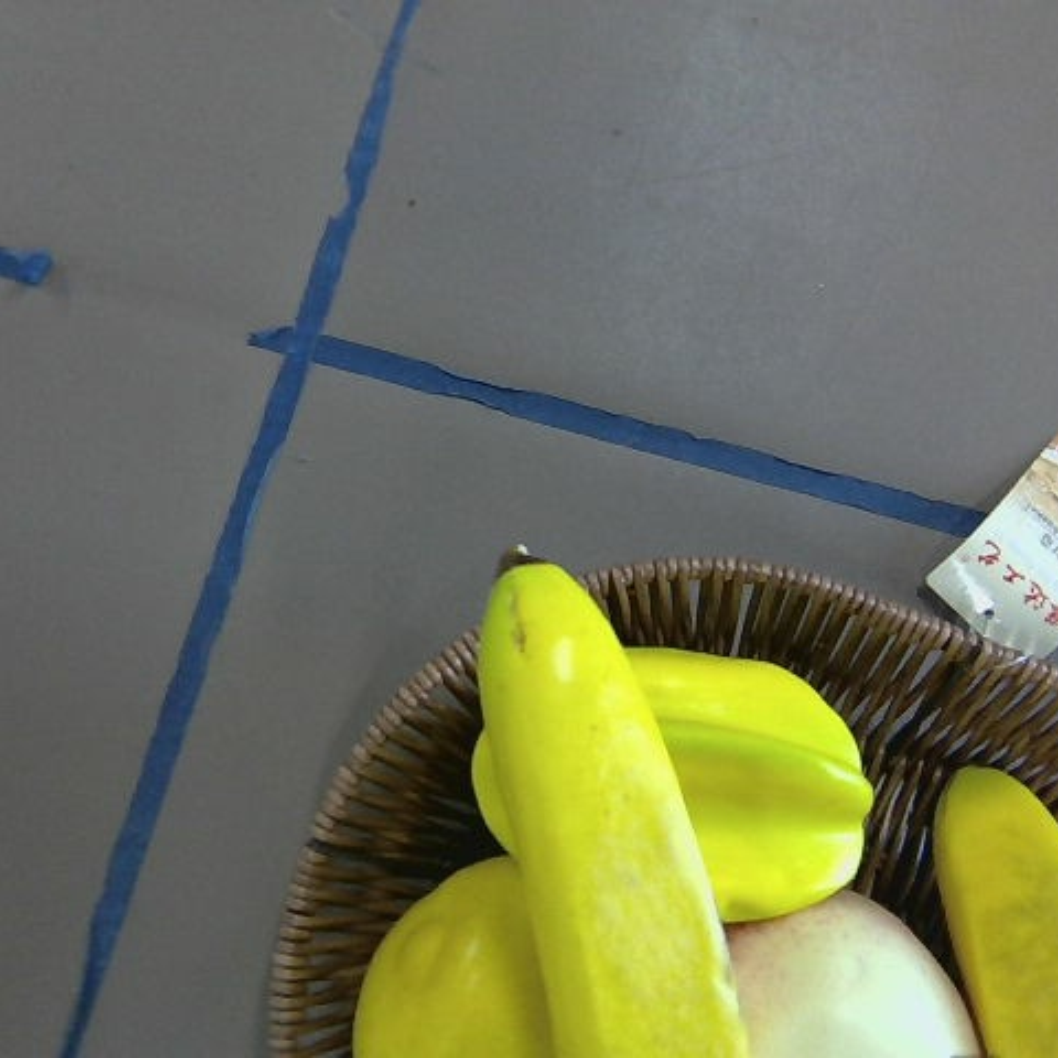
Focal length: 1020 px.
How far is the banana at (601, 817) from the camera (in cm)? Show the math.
Real size: about 3.6 cm
Edge pixels: (516, 836), (682, 800)
Size in the image = sqrt((682 - 516)^2 + (836 - 800)^2) = 170 px
Distance = focal length * real size / size in the image = 1020 * 3.6 / 170 = 21.6 cm
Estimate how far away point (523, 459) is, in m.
0.334
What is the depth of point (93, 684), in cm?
32.2
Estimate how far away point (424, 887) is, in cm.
29.8
